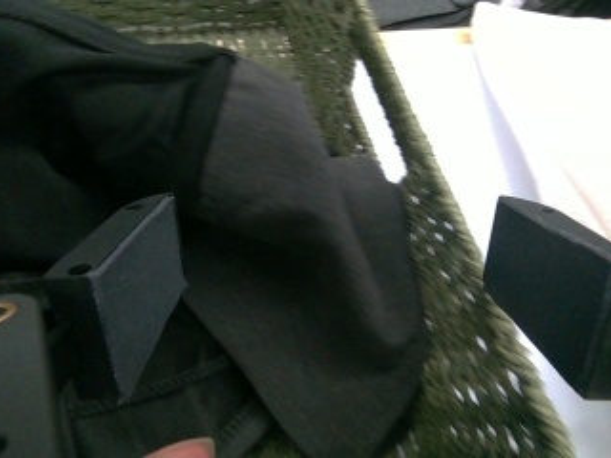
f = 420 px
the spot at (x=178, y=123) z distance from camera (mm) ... 134
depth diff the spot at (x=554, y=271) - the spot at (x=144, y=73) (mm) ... -50
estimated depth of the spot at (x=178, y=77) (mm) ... 135
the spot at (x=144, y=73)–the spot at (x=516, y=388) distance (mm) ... 157
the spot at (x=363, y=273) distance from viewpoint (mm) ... 164
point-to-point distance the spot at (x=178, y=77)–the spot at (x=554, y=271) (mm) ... 120
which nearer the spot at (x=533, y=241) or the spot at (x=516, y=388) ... spot at (x=533, y=241)
